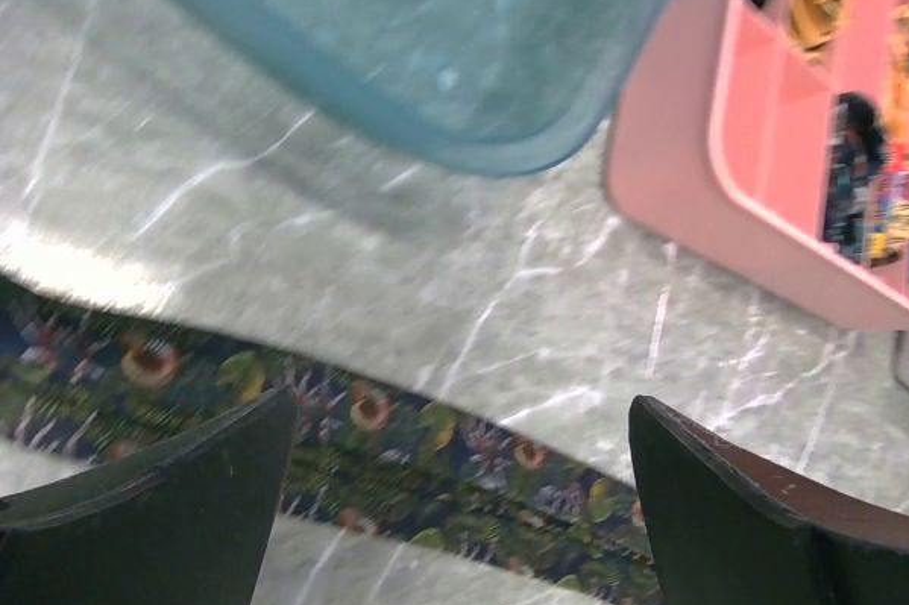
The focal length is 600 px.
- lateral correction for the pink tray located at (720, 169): Right.
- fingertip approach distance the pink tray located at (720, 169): 15.4 centimeters.
